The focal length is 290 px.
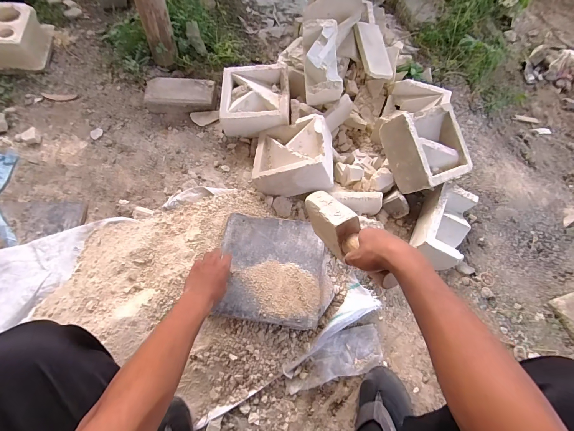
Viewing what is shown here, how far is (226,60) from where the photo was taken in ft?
3.301

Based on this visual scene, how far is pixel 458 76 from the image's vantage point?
42.19 inches

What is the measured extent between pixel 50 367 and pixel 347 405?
55.5 centimetres

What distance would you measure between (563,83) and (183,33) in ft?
5.941

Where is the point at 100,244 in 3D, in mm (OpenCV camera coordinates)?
(-468, 74, 717)

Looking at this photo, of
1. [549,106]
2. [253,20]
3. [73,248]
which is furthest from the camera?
[549,106]

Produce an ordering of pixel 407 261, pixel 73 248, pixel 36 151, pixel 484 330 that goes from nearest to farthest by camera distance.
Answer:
pixel 484 330, pixel 407 261, pixel 73 248, pixel 36 151

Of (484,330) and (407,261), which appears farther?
(407,261)

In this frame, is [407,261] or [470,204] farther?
[470,204]

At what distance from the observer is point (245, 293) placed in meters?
0.632

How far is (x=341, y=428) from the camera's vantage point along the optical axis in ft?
1.962

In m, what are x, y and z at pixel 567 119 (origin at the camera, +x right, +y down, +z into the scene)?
(1.322, -0.453, 1.347)

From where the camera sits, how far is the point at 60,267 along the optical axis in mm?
686

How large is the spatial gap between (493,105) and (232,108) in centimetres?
94.3

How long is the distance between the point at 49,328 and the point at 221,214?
0.442 meters

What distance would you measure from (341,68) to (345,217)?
676mm

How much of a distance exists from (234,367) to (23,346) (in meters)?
0.395

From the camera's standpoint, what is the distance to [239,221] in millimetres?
708

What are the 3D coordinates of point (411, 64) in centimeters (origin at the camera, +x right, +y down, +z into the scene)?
(44.4, -53.9, 102.2)

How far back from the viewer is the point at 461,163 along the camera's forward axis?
791 mm

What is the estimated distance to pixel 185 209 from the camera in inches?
29.69

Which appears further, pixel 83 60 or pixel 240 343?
pixel 83 60

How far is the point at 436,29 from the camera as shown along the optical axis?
1.123 m
